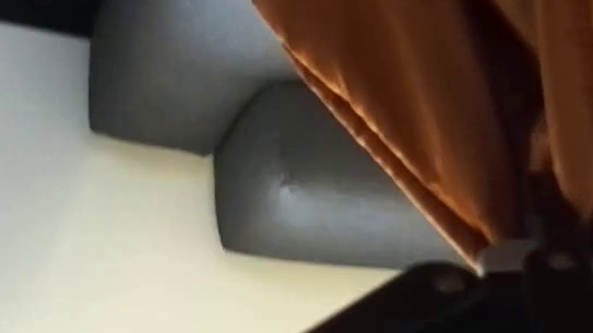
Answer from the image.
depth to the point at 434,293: 11.6 centimeters
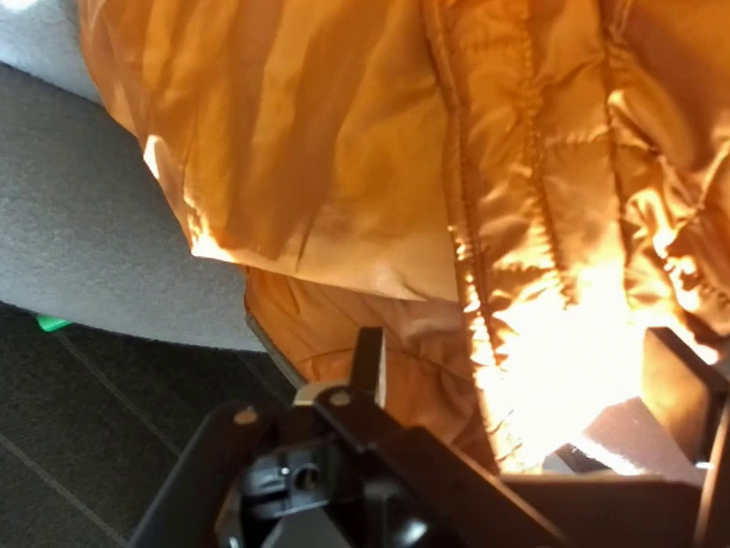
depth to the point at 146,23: 24.4 centimeters
